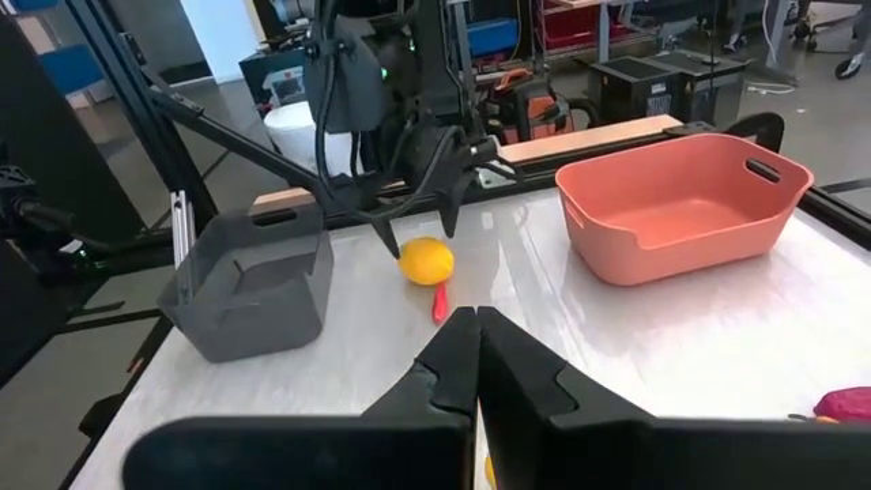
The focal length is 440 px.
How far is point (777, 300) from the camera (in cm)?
38.0
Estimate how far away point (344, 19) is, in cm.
32.8
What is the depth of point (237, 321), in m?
0.41
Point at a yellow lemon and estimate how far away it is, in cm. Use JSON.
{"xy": [425, 253], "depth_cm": 47.0}
